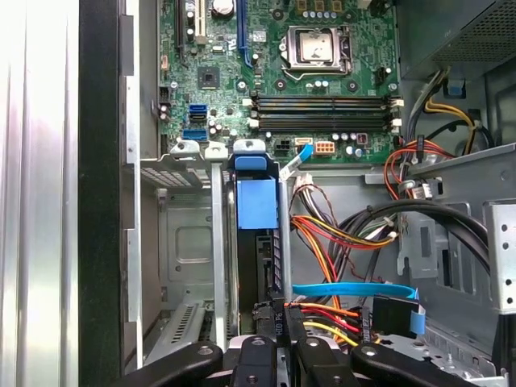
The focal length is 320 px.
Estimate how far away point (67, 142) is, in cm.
32.0
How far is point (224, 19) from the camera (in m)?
0.327
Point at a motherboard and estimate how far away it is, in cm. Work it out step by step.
Pixel: (291, 74)
Endpoints: (160, 81), (397, 81)
Size in pixels = 397 - 160 = 237 px
Physical size ≈ 24.8 cm
Distance = focal length · physical size / size in pixels = 320 · 24.8 / 237 = 33.5 cm
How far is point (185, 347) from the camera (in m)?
0.106
